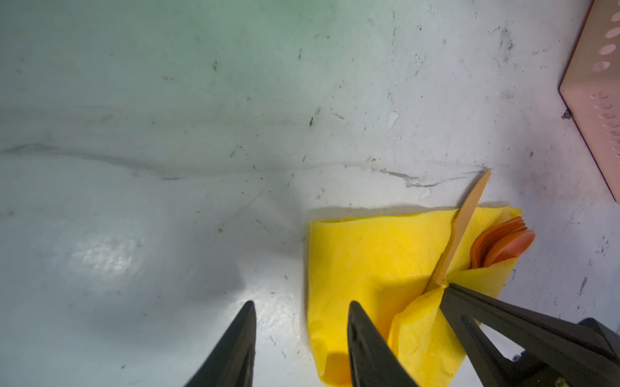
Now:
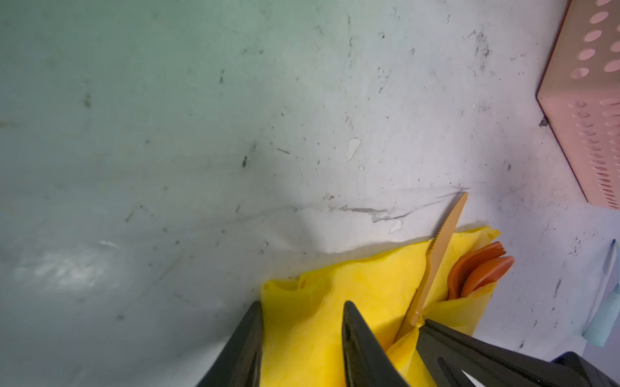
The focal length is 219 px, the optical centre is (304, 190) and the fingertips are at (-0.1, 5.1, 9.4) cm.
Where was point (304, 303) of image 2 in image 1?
[346, 244]
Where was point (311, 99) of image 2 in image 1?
[362, 77]
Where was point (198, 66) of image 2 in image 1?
[285, 46]
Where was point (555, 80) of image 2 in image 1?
[577, 72]
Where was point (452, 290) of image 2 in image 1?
[474, 260]
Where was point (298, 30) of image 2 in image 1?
[355, 21]
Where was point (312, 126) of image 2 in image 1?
[361, 98]
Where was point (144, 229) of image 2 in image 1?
[241, 164]
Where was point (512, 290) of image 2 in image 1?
[534, 277]
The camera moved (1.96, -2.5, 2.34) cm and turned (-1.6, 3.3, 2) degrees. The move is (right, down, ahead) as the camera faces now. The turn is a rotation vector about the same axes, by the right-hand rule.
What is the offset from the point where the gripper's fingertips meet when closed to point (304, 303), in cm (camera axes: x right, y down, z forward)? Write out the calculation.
Match in image 1: (346, 244)
Lens distortion: small
Without the rotation = (346, 244) rotated by (1.6, -3.3, -2) degrees = (335, 236)
Shift in y = 236 - 303 = -67 px
Pixels from centre = 236 - 190 = 46 px
Depth = (focal length × move down - pixels from centre × move ahead) / shift = (219 × (-2.5) - 46 × 2.34) / (-67) = (-547.5 - 107.64) / (-67) = -655.14 / (-67) = 9.8 cm
Right of the camera ≈ 0.0 cm
Down from the camera ≈ 4.7 cm
Offset = (right, down, depth) - fingertips = (0.0, 4.7, 9.8) - (-0.1, 5.1, 9.4) = (0.1, -0.4, 0.4) cm
Between the fingers? yes
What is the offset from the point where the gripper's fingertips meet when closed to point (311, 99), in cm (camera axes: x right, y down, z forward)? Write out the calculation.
Match in image 1: (362, 77)
Lens distortion: small
Without the rotation = (362, 77) rotated by (1.6, -3.3, -2) degrees = (345, 69)
Shift in x = 345 - 311 = 34 px
Pixels from centre = 345 - 304 = 41 px
Depth = (focal length × move right - pixels from centre × move ahead) / shift = (219 × 1.96 - 41 × 2.34) / 34 = (429.24 - 95.94) / 34 = 333.3 / 34 = 9.8 cm
Right of the camera ≈ 0.3 cm
Down from the camera ≈ -3.8 cm
Offset = (right, down, depth) - fingertips = (0.3, -3.8, 9.8) - (-0.1, 5.1, 9.4) = (0.4, -8.9, 0.4) cm
Between the fingers? no
